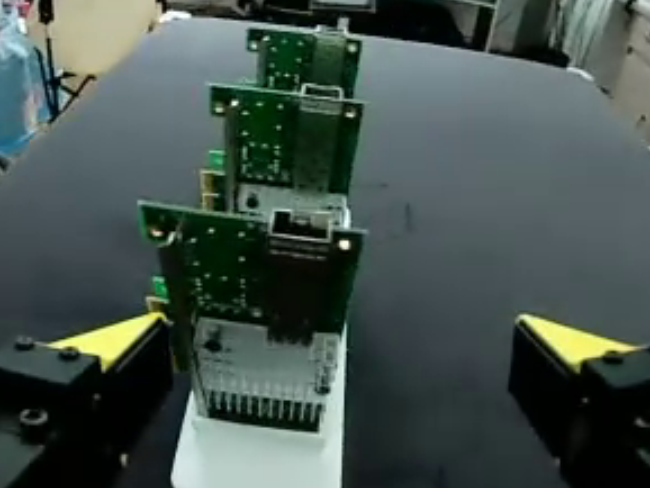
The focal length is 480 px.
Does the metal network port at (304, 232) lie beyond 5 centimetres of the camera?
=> Yes
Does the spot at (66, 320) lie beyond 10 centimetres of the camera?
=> Yes
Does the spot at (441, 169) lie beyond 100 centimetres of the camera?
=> No
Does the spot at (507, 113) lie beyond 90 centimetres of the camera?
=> No
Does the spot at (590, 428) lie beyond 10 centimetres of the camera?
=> No
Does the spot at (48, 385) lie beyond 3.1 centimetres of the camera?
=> Yes
